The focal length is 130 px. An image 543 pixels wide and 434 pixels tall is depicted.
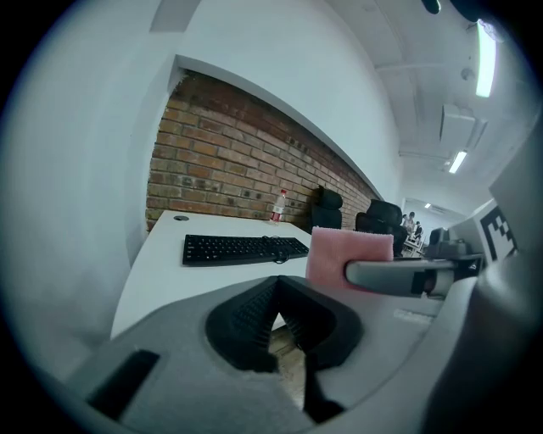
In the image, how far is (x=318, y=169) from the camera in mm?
983

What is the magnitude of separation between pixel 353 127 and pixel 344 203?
814mm

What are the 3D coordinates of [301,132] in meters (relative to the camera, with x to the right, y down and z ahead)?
(0.183, -0.580, 0.793)

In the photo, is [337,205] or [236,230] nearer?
[236,230]

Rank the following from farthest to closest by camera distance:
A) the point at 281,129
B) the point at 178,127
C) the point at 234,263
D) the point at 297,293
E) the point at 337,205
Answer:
the point at 337,205 > the point at 281,129 > the point at 178,127 > the point at 234,263 > the point at 297,293

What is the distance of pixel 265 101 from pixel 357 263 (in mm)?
871

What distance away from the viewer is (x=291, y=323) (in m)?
0.086

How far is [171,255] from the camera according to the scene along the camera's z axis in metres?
0.272

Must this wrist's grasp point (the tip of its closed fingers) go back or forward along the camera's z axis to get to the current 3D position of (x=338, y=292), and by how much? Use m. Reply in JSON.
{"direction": "back", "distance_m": 0.037}

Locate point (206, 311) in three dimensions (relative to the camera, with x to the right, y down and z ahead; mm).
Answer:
(-37, 52, 54)

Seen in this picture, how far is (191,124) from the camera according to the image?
1.508 ft

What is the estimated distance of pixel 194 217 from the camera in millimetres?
547

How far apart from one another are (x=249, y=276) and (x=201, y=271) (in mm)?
119

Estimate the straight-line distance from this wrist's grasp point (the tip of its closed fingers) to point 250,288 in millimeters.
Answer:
35

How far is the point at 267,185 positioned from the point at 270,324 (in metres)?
0.748

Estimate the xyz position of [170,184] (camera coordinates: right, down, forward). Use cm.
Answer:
(-48.8, -14.7, 49.6)

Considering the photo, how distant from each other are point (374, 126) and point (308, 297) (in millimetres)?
1896

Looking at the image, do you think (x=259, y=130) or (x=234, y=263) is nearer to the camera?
(x=234, y=263)

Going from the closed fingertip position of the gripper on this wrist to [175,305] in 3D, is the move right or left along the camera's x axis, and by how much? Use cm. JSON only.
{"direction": "left", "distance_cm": 6.6}

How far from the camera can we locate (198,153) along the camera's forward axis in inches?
20.63

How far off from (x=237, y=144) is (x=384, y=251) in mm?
721

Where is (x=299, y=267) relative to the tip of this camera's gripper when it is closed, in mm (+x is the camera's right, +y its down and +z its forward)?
(74, 119, 294)

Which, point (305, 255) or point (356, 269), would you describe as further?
point (305, 255)

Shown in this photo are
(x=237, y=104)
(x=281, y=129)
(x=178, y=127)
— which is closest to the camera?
(x=178, y=127)

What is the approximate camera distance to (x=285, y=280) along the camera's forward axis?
9.7 centimetres

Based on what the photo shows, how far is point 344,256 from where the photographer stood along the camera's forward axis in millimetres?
128

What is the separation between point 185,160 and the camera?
1.645 ft
